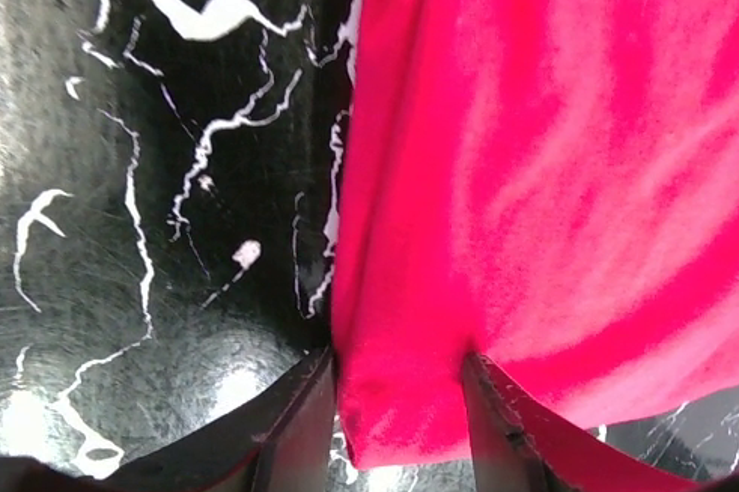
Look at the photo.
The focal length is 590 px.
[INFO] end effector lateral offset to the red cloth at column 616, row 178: Right: 5.0 centimetres.
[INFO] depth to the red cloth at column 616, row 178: 13.5 centimetres.
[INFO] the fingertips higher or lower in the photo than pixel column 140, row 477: Higher.
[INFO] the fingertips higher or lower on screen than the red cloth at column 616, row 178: Lower.
